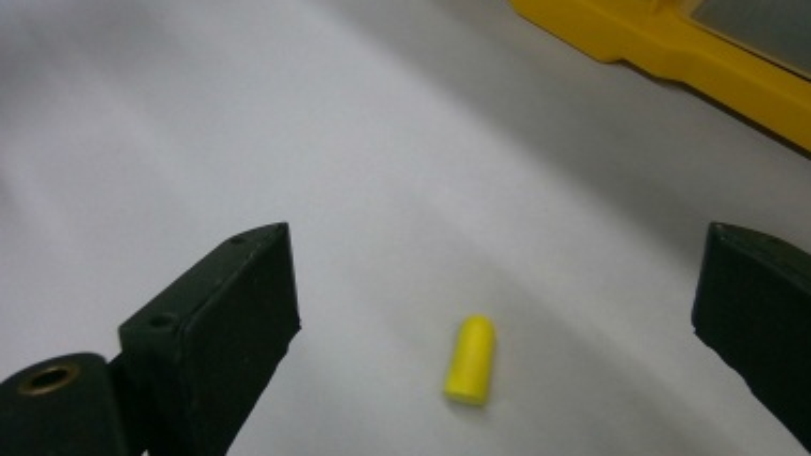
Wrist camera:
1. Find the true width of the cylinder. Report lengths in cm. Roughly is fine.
Around 1 cm.
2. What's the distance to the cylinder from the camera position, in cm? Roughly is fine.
Around 13 cm.
